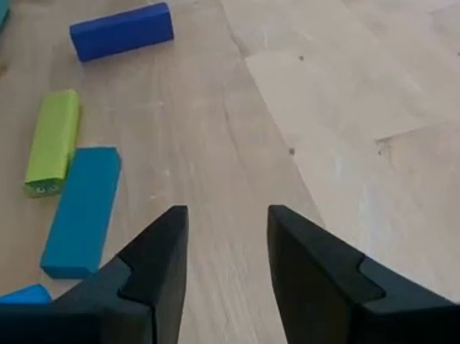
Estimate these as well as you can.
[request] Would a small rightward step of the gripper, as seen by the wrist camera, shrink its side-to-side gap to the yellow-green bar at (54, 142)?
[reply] No.
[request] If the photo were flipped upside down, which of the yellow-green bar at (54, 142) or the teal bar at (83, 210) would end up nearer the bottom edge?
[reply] The yellow-green bar.
